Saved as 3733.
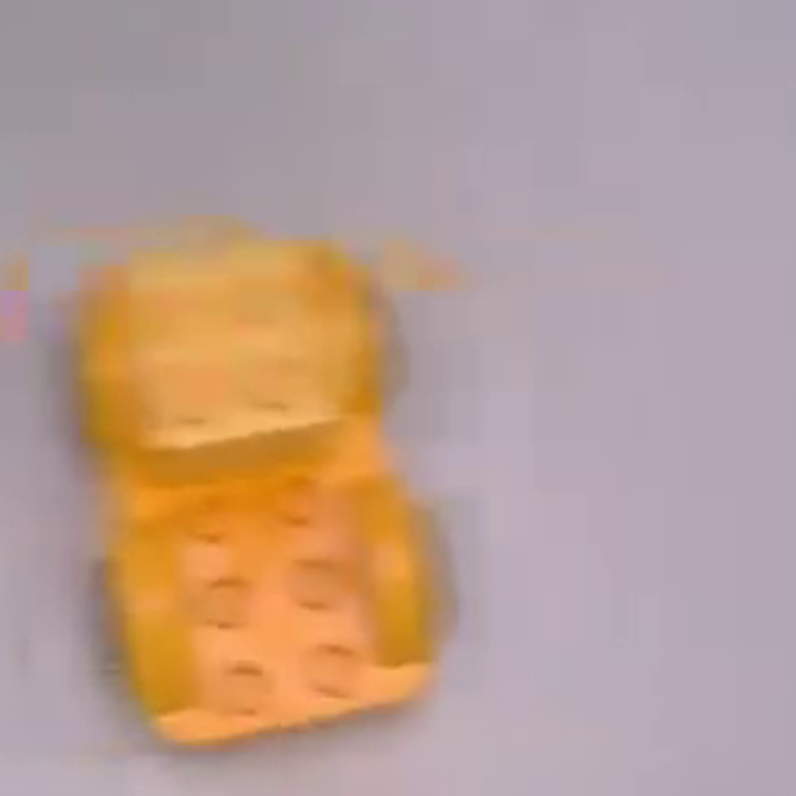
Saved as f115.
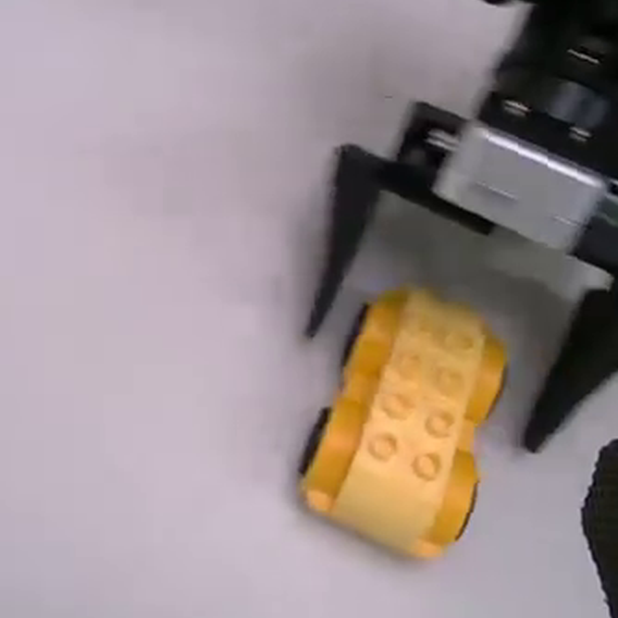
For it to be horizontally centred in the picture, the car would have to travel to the left.
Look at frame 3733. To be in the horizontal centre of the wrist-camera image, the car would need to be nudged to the right.
